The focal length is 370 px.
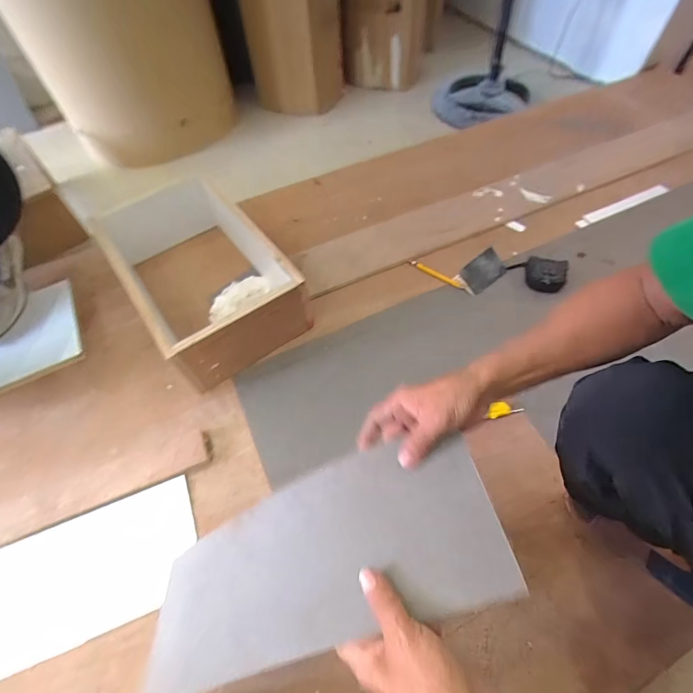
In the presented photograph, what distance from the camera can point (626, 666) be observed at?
0.490m

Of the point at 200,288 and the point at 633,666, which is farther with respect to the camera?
the point at 200,288

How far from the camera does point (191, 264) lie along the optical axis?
36.54 inches

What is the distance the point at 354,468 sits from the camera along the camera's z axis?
406mm

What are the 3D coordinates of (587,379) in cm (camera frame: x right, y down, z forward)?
(24.6, 3.3, 37.9)

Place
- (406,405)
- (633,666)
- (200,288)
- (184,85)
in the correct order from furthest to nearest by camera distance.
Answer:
(184,85) → (200,288) → (633,666) → (406,405)

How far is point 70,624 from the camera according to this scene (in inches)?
20.93

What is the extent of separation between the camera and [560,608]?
52.7cm

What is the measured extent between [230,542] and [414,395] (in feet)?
0.948

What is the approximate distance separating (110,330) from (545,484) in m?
0.892

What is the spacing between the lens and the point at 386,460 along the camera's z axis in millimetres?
395

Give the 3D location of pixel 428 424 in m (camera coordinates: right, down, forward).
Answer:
(0.081, 0.077, 0.367)

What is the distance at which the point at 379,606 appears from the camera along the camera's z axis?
293mm

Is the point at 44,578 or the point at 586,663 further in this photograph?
the point at 44,578

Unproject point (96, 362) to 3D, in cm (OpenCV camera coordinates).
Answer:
(-51.2, 3.2, 76.0)

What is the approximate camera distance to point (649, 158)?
102.9 cm

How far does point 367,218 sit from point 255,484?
2.369ft

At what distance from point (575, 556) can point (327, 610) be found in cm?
43.4

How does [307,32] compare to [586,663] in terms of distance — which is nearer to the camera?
[586,663]

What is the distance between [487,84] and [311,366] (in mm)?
1259

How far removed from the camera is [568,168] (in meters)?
1.011

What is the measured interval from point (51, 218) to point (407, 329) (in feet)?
3.208

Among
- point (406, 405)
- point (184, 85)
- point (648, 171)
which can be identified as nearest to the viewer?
point (406, 405)
